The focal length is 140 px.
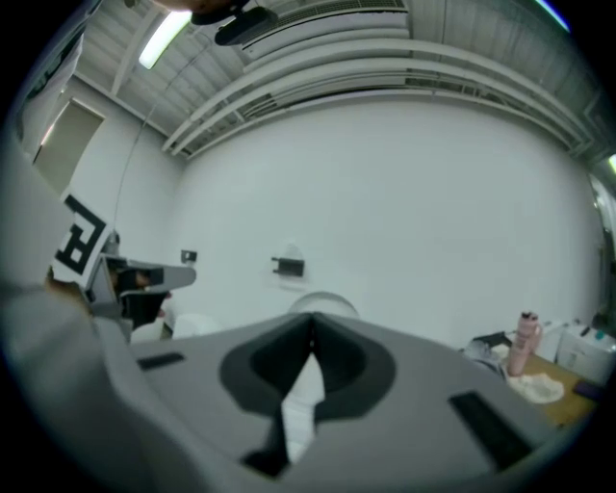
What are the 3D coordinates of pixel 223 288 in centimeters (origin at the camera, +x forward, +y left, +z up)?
(99.8, 68.8, -35.7)

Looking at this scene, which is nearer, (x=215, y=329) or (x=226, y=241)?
(x=215, y=329)

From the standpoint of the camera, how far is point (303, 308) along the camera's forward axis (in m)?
0.59

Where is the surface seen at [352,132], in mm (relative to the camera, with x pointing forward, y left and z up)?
(911, -305, 829)

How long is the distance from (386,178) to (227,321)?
1.47m

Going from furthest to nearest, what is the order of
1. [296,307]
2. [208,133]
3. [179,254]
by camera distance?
[208,133]
[179,254]
[296,307]

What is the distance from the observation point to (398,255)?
67.8cm

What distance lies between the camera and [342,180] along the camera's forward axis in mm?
862

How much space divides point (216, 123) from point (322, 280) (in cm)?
260.5

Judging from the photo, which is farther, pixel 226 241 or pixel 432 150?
pixel 226 241

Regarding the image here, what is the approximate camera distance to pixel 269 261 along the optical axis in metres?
0.91

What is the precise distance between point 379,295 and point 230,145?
2.10 metres

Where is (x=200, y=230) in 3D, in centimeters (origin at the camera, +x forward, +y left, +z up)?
(125.3, 112.9, 12.3)

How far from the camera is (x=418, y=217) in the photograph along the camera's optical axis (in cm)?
67.9

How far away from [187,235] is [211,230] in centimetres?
51.1

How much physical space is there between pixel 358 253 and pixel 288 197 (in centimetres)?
59.3

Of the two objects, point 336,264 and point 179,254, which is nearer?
point 336,264

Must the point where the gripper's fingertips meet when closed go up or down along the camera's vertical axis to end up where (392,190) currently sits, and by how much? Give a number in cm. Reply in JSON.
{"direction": "up", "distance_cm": 35.8}

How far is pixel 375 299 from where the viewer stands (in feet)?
2.20

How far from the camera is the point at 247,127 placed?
4.479 ft

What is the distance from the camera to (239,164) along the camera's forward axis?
4.114 ft

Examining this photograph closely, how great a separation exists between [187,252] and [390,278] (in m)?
1.67

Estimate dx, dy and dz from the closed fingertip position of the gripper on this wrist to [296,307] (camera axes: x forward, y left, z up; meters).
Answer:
(0.486, 0.059, -0.228)

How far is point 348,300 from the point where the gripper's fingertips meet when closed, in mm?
491

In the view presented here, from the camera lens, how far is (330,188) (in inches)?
34.48

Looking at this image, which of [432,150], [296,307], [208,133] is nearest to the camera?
[296,307]

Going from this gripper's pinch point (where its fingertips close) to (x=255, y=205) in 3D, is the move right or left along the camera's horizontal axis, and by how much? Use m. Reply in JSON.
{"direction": "left", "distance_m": 0.427}
